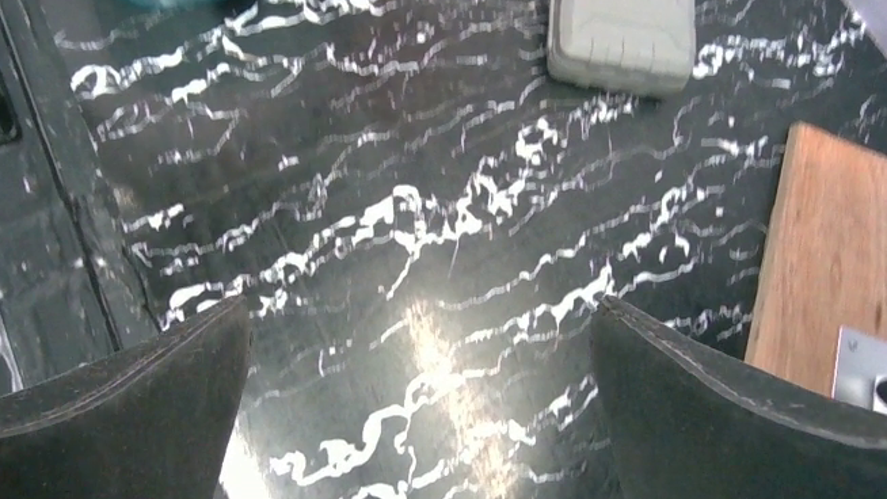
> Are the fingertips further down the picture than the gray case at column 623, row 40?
Yes.
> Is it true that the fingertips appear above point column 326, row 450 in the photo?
Yes.
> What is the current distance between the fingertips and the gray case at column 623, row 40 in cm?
41.2 cm.
